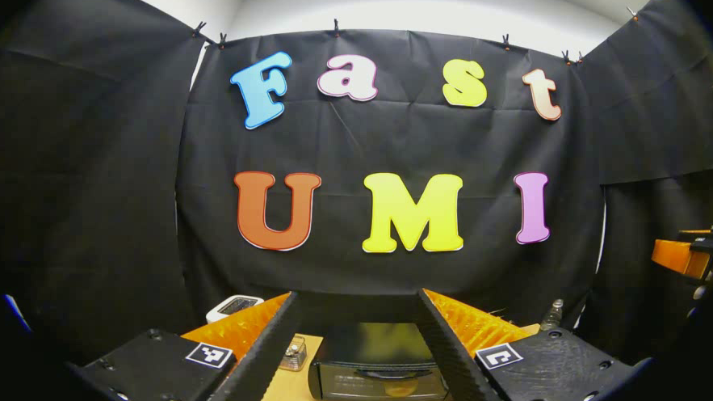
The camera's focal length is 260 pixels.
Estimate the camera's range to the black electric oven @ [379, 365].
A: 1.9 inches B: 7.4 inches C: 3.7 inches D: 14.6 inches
D
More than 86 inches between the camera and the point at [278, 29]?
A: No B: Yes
A
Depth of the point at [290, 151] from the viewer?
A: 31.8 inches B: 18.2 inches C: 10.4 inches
A
